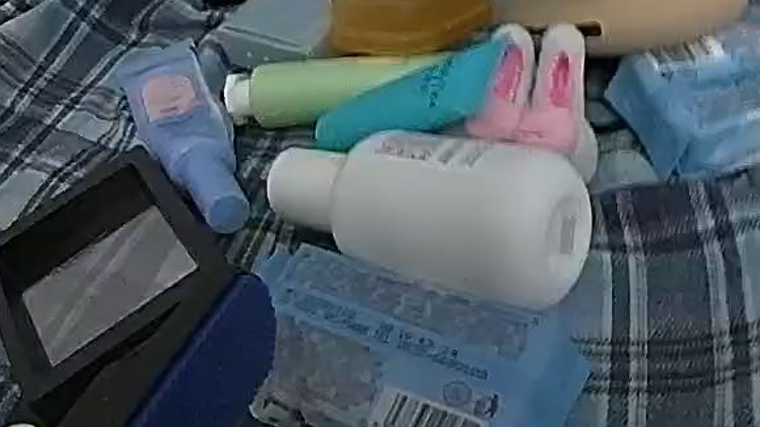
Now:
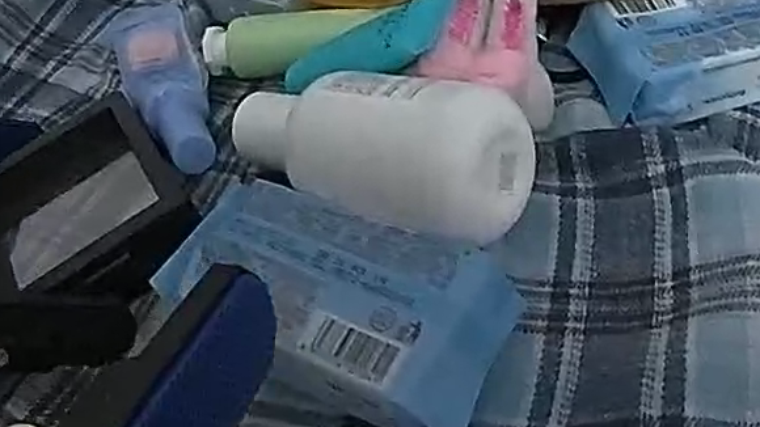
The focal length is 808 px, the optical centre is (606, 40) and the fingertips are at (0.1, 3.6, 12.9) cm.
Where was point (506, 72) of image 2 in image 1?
[556, 131]
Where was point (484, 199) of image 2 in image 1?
[547, 265]
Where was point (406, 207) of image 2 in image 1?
[469, 276]
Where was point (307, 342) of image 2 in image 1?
[379, 419]
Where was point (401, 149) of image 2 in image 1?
[461, 217]
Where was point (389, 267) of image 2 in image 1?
[458, 339]
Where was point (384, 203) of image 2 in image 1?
[445, 271]
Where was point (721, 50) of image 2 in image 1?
out of view
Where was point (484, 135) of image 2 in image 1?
[546, 202]
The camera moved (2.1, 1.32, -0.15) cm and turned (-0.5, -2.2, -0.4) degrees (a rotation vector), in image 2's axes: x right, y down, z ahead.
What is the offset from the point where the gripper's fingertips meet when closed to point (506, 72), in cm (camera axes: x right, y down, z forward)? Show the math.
Same point in image 1: (556, 131)
Lens distortion: small
Without the rotation = (556, 131) rotated by (0.5, 2.2, 0.4) degrees = (587, 123)
Disparity in x = 587 - 506 = 81 px
Pixels from centre = 587 - 606 = -19 px
Depth = (focal length · move right - pixels from centre · move ahead) / disparity = (808 · 2.1 - (-19) · (-0.15)) / 81 = (1696.8 - 2.85) / 81 = 1693.95 / 81 = 20.9 cm
Right of the camera = (x - centre x) · depth / focal length = (506 - 606) · 20.9 / 808 = -2.6 cm
Down from the camera = (y - centre y) · depth / focal length = (72 - 40) · 20.9 / 808 = 0.8 cm
Offset = (right, down, depth) - fingertips = (-2.6, 0.8, 20.9) - (0.1, 3.6, 12.9) = (-2.7, -2.8, 8.0) cm
If I closed now, would that point be between the fingertips? no
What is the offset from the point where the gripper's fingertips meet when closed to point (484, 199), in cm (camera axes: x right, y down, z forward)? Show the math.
Same point in image 1: (547, 265)
Lens distortion: small
Without the rotation = (547, 265) rotated by (0.5, 2.2, 0.4) degrees = (577, 257)
Disparity in x = 577 - 484 = 93 px
Pixels from centre = 577 - 606 = -29 px
Depth = (focal length · move right - pixels from centre · move ahead) / disparity = (808 · 2.1 - (-29) · (-0.15)) / 93 = (1696.8 - 4.35) / 93 = 1692.45 / 93 = 18.2 cm
Right of the camera = (x - centre x) · depth / focal length = (484 - 606) · 18.2 / 808 = -2.7 cm
Down from the camera = (y - centre y) · depth / focal length = (199 - 40) · 18.2 / 808 = 3.6 cm
Offset = (right, down, depth) - fingertips = (-2.7, 3.6, 18.2) - (0.1, 3.6, 12.9) = (-2.8, 0.0, 5.3) cm
If I closed now, would that point be between the fingertips? no
